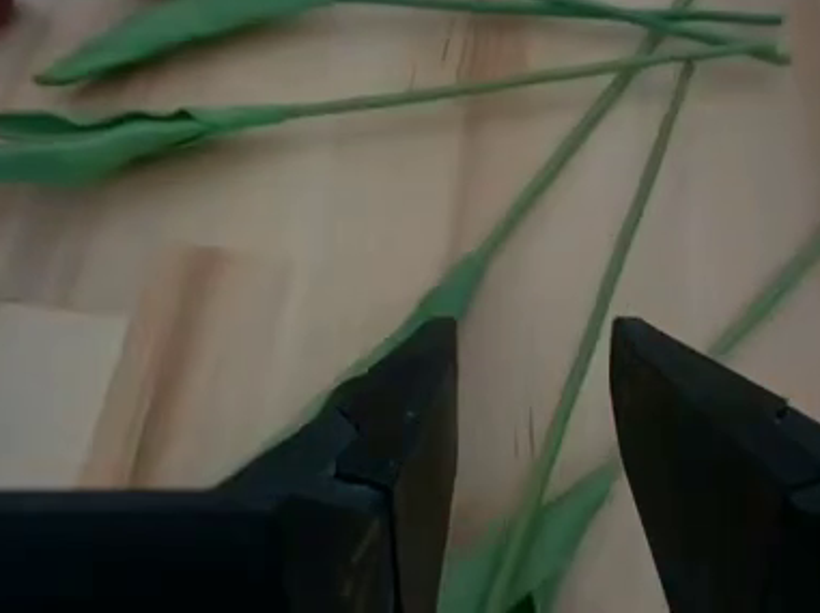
**Question:** Is the thin green stem at (x=605, y=300) located on the left relative to the gripper in this image? Reply YES or NO.
**Answer:** NO

**Question:** The thin green stem at (x=605, y=300) — how far ahead of the fingertips along the approach axis, in centimeters?
**Answer:** 10.7 cm

